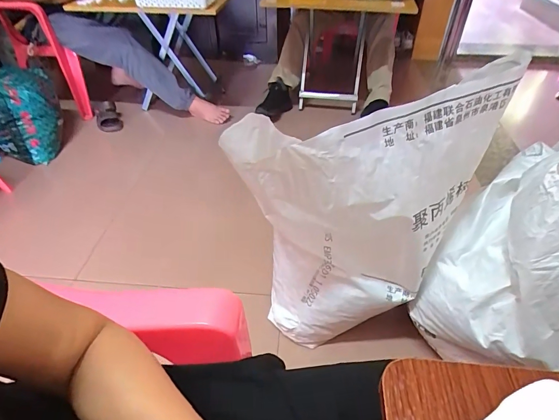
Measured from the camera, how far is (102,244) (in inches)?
73.39

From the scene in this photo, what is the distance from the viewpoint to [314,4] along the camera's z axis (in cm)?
159.3

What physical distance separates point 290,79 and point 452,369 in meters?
1.665

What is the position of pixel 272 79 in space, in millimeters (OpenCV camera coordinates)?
(-36, -656, 1778)

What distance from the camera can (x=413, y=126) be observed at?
52.1cm

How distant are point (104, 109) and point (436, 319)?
157.5 cm

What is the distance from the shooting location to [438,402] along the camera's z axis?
0.283 meters

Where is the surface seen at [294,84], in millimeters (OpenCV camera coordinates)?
(73, -629, 1775)

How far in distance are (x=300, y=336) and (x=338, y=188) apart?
0.440 meters

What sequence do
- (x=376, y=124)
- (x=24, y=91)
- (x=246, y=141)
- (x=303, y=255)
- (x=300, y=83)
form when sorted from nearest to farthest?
(x=376, y=124) < (x=246, y=141) < (x=303, y=255) < (x=24, y=91) < (x=300, y=83)

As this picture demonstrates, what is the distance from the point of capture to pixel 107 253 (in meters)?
1.871

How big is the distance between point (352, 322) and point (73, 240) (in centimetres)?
164.1

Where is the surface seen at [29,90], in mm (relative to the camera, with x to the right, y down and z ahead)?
(-933, -446, 1319)

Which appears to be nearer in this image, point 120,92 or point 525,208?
point 525,208

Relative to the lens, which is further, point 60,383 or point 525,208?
point 525,208

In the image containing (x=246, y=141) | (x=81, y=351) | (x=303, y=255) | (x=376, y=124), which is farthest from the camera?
(x=303, y=255)

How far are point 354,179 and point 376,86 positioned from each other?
52.67 inches

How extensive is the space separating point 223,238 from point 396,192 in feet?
4.552

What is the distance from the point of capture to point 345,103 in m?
1.758

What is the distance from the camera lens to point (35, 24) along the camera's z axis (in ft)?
4.818

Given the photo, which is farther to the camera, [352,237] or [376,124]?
[352,237]

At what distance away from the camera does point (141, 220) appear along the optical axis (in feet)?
5.998

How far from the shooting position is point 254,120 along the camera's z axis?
546 millimetres
